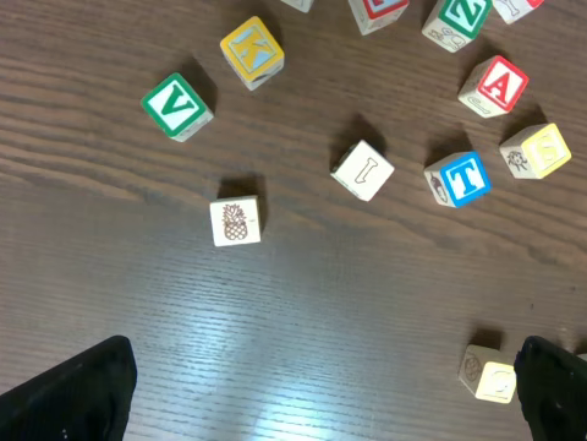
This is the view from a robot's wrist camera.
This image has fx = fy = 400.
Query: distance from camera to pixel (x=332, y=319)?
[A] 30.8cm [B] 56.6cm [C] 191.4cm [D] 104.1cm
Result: A
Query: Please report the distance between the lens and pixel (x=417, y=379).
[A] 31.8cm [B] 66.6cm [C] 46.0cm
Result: A
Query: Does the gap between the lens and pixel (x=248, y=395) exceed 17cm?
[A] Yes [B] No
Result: A
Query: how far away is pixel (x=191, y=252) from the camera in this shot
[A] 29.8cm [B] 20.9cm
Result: A
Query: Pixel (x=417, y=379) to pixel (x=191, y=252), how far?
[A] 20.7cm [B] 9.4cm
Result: A
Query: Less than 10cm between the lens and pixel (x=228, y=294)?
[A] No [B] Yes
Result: A
